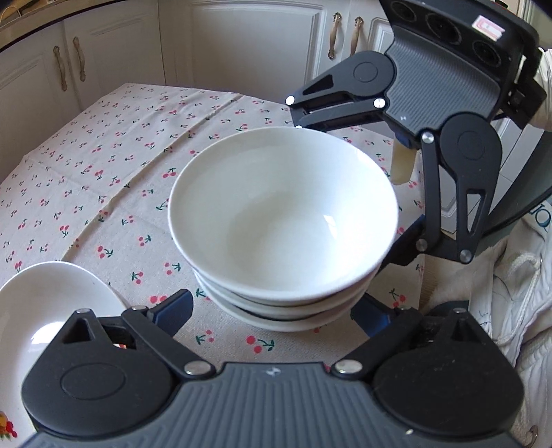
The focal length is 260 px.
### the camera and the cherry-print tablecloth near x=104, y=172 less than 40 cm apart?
Yep

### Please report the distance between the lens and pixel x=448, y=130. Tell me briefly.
11.5 cm, roughly.

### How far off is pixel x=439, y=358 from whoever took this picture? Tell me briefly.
5.2 cm from the camera.

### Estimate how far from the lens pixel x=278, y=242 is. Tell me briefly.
It's about 15.8 cm away.

